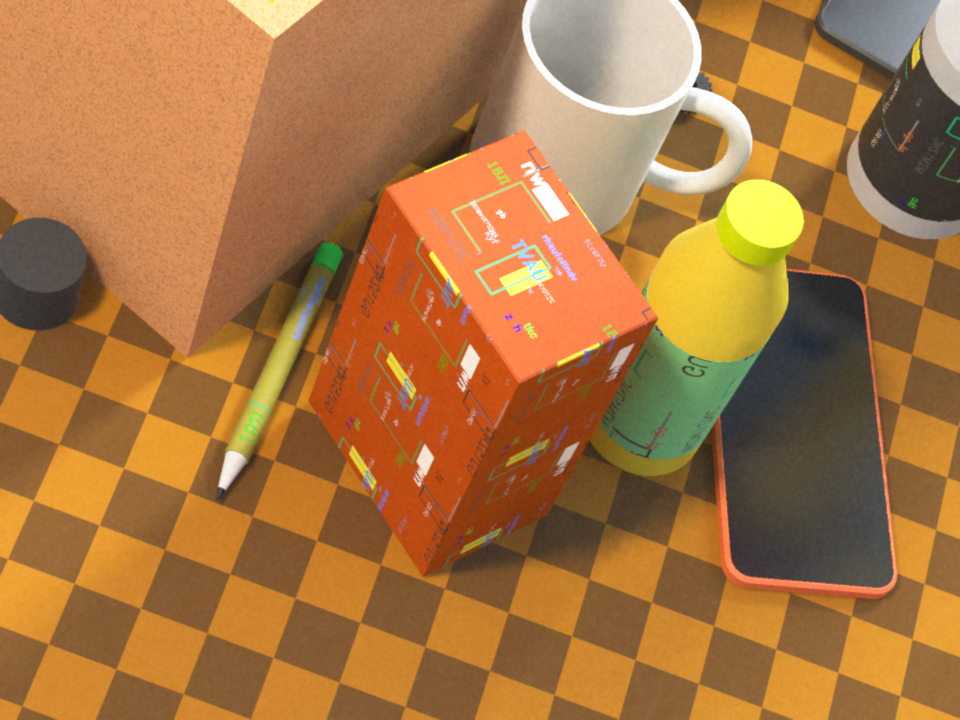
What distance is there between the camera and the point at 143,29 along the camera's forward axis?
935 millimetres

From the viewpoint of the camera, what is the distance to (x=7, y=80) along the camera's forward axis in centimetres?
102.3

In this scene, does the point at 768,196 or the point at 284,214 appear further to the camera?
the point at 284,214

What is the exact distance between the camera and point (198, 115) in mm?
947

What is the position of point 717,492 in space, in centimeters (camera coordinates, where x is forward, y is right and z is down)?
(109.2, 10.0, 5.6)

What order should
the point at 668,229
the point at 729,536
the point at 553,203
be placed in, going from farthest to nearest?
the point at 668,229, the point at 729,536, the point at 553,203

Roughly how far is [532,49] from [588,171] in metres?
0.061

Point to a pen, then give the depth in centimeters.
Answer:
(279, 363), 106.6 centimeters

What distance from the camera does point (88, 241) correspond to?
3.485 feet

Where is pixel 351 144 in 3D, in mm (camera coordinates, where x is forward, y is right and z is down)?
(1050, -52, -87)

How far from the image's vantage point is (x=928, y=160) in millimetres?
1144

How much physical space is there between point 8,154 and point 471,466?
245 millimetres

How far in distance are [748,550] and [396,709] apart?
16.7 centimetres

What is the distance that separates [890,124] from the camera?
115.4cm

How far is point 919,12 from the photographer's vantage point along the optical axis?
1.249m

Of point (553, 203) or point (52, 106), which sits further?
point (52, 106)

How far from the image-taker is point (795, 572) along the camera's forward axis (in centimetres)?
107.6

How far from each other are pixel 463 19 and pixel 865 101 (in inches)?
9.90

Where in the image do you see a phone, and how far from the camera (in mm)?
(807, 454), 1107 mm
